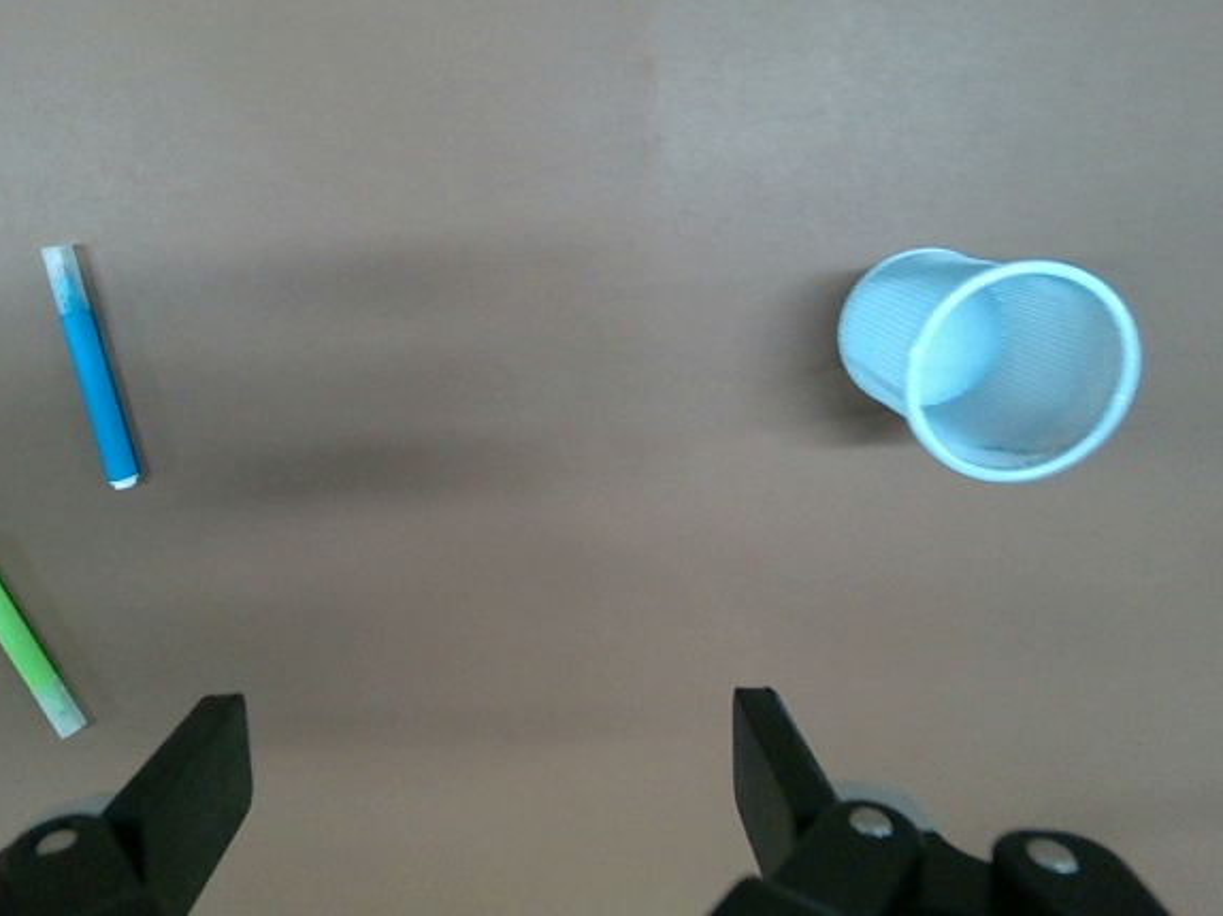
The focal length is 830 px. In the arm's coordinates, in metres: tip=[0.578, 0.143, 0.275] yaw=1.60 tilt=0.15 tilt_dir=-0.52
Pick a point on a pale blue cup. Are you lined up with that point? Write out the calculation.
Pale blue cup: at (1006, 363)
Spot straight below the gripper: (559, 396)
Offset right in the picture ≈ 0.219 m
Offset up in the picture ≈ 0.020 m
Picture right, in the arm's axes = (cos(yaw), sin(yaw)) = (cos(1.60), sin(1.60)) = (-0.029, 1.000)
Picture up, in the arm's axes = (-sin(yaw), cos(yaw)) = (-1.000, -0.029)
Move = offset right × picture right + offset up × picture up = 0.219 × (-0.029, 1.000) + 0.020 × (-1.000, -0.029) = (-0.026, 0.218) m
Goal = tip + move = (0.578, 0.143) + (-0.026, 0.218) = (0.552, 0.361) m
Length of the move = √((-0.026)² + 0.218²) = 0.220 m
Lined up (within 0.02 m)? 0.220 ≥ 0.02, so no
